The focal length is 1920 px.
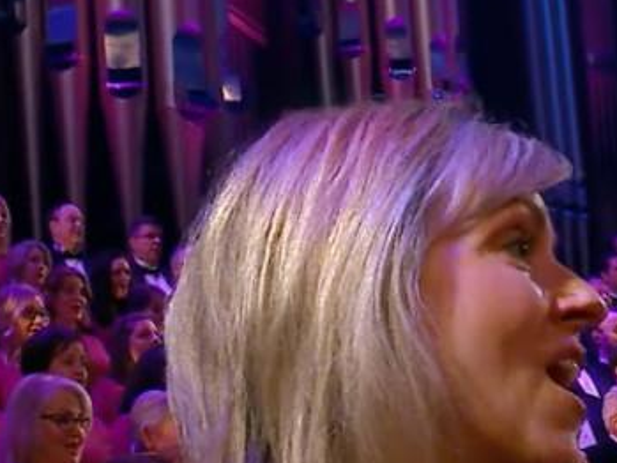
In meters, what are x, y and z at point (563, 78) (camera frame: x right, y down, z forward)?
(1.50, -0.91, 11.71)

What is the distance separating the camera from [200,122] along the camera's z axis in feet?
29.5

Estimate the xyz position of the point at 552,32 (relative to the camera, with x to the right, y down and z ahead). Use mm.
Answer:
(1436, -1186, 11680)

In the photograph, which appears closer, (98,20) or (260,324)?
(260,324)

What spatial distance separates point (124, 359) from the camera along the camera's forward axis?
642 centimetres

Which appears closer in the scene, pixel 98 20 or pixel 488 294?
pixel 488 294

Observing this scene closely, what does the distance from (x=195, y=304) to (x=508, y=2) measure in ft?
33.6

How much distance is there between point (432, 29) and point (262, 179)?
9.19 meters

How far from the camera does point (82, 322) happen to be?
22.1 feet

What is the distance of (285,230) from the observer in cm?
154

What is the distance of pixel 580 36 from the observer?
12072mm

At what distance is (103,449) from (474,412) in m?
4.00

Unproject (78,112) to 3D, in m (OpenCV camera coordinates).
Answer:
(-1.04, -0.54, 8.65)

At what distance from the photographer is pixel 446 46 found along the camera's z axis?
10.7m

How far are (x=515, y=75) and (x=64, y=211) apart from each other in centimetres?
447

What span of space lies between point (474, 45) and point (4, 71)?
364 centimetres

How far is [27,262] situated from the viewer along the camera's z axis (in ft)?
22.1

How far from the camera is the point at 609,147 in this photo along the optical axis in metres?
12.2

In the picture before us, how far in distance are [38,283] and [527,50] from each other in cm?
546

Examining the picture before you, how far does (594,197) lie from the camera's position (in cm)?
1189
